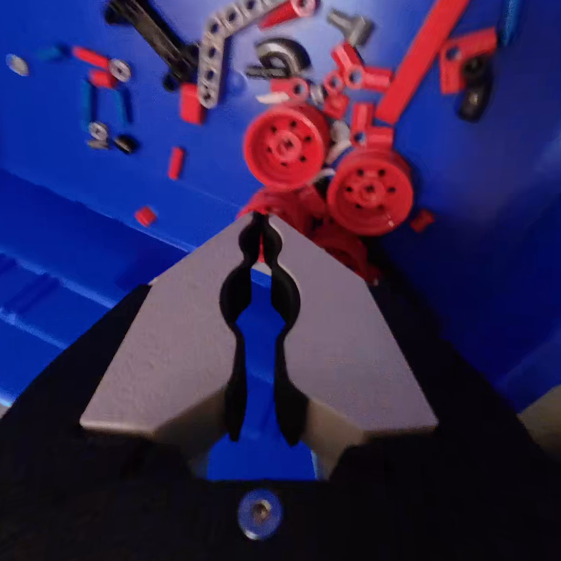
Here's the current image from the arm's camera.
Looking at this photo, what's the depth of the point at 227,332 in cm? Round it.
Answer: ~8 centimeters
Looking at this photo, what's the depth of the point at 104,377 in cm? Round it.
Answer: ~7 centimeters
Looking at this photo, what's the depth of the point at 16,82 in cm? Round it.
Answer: ~17 centimeters
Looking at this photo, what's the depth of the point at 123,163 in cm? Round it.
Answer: ~18 centimeters
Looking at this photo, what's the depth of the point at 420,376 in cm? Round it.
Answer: ~8 centimeters
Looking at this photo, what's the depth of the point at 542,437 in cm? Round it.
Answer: ~22 centimeters
